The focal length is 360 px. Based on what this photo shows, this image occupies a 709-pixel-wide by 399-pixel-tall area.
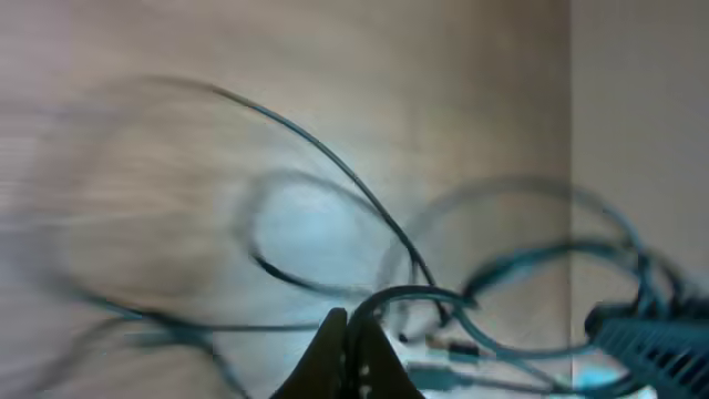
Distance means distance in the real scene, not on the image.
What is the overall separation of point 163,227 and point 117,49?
0.097m

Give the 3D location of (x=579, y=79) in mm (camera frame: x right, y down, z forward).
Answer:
(457, -247, 724)

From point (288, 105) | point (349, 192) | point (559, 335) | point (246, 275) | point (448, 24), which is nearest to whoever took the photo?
point (246, 275)

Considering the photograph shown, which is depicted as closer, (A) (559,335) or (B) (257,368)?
(B) (257,368)

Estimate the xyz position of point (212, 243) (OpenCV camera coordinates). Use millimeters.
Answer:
(-89, 26, 222)

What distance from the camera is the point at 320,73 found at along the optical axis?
0.279 meters

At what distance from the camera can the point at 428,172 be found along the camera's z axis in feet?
1.255

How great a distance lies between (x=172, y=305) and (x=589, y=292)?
2.656ft

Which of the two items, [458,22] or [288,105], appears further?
[458,22]

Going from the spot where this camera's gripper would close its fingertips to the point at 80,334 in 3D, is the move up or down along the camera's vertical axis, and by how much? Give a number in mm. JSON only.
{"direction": "down", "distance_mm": 32}

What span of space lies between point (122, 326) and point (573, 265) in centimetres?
82.3

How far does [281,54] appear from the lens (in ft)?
0.836

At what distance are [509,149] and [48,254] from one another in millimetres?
526

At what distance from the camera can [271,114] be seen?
9.83 inches

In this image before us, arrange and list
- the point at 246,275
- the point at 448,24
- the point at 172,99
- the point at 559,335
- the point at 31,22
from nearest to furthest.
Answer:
the point at 31,22 < the point at 172,99 < the point at 246,275 < the point at 448,24 < the point at 559,335

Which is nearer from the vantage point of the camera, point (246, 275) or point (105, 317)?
point (105, 317)

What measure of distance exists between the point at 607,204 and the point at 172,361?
790 millimetres

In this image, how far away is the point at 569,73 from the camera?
0.730 meters

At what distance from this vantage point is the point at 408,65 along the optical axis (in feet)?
1.170

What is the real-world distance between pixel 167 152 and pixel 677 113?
0.802 meters

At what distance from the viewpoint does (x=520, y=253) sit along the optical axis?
56.2cm

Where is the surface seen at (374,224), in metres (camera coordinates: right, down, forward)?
(0.018, 0.021, 0.326)

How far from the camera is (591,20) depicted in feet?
2.307

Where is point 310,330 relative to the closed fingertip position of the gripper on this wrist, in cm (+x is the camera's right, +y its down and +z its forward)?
(-3.3, 6.7, 18.1)

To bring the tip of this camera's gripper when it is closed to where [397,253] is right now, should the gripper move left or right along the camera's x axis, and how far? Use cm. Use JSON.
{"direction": "right", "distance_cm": 4.1}

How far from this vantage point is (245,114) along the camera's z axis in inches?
9.30

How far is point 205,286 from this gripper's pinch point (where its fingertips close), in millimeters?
155
